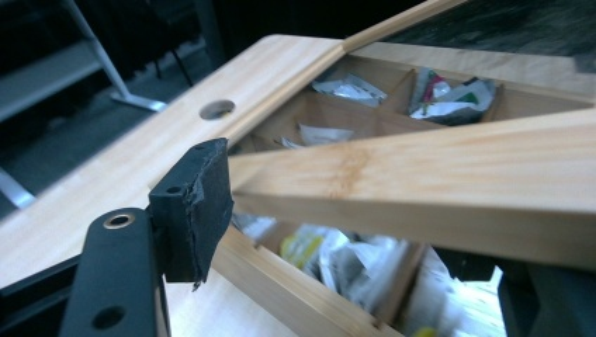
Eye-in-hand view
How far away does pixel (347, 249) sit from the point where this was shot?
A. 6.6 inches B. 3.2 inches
A. 6.6 inches
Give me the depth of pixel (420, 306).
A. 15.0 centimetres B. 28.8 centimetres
A. 15.0 centimetres
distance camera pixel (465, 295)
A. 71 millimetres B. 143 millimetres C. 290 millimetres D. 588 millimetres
B. 143 millimetres
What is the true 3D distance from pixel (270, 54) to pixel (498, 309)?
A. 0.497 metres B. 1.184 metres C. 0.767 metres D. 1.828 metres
A. 0.497 metres
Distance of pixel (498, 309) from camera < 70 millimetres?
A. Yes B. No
B. No
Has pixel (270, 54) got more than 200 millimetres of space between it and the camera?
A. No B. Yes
B. Yes
